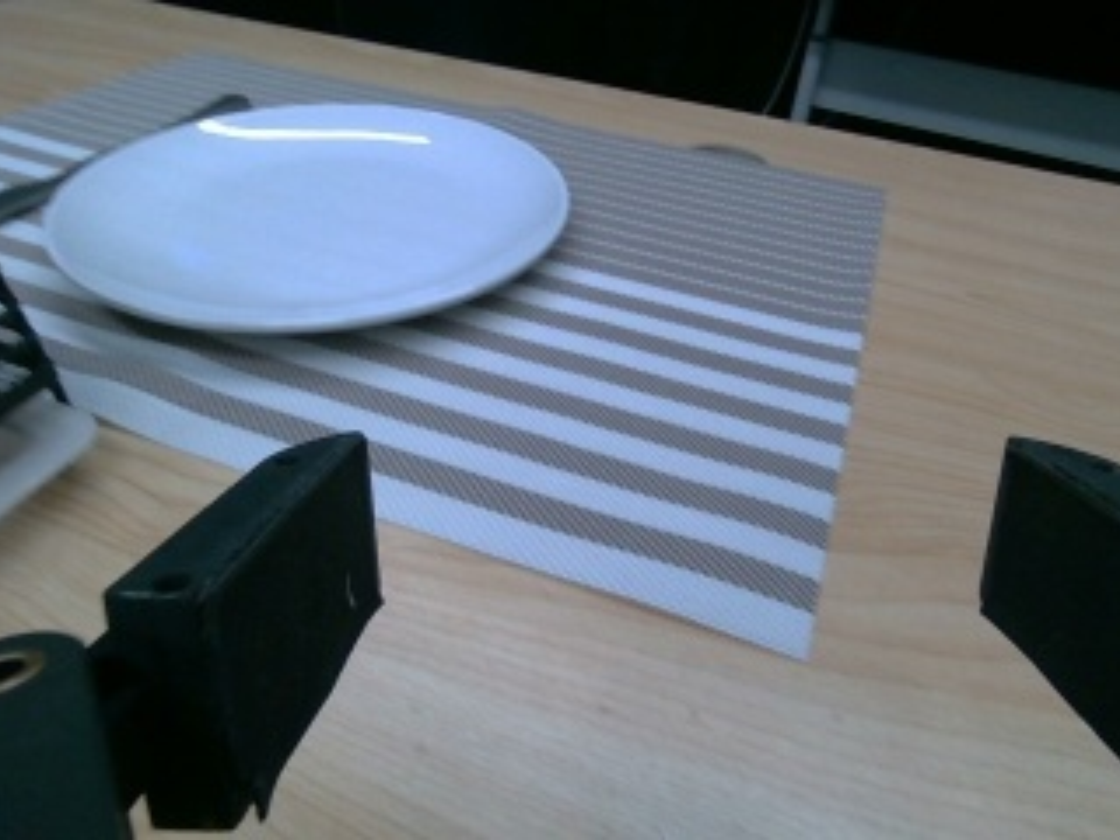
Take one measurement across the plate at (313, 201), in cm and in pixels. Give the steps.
Actual size ≈ 19.5 cm
Edge pixels: (43, 217), (565, 217)
Size in the image = 565 - 43 = 522 px
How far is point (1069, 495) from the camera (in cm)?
7.8
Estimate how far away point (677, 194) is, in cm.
37.9
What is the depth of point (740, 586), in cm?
20.2
